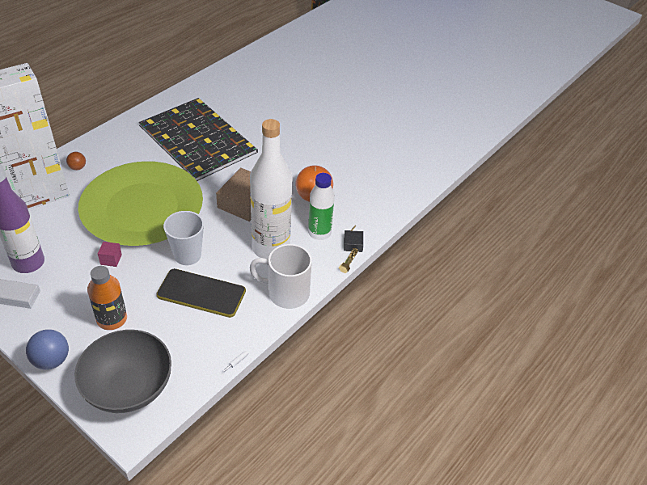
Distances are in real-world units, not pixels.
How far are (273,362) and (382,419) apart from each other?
1.086 feet

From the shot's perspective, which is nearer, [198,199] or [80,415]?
[80,415]

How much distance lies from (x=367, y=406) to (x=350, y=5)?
3.738 feet

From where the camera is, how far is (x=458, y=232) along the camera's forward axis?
7.627 ft

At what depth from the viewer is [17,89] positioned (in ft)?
4.177

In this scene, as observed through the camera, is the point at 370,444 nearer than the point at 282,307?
No

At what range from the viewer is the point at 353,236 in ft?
4.673

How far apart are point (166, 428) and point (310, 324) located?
3.036ft

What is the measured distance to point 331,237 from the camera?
145.0cm

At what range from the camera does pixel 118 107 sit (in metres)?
2.677

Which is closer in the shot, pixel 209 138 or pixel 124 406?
pixel 124 406

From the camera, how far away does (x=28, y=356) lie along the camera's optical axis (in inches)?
46.02

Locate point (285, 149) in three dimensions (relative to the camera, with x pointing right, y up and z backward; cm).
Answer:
(-8.5, 21.0, -162.9)

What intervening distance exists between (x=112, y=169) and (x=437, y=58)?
3.003 ft

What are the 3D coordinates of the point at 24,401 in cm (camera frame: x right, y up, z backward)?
(-76.1, -40.5, -182.9)

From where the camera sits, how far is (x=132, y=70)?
2.844 meters

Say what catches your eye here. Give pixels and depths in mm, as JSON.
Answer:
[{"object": "ball", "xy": [47, 349], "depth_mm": 1162}, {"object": "book", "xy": [197, 138], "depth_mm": 1623}]

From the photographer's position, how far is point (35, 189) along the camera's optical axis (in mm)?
1432
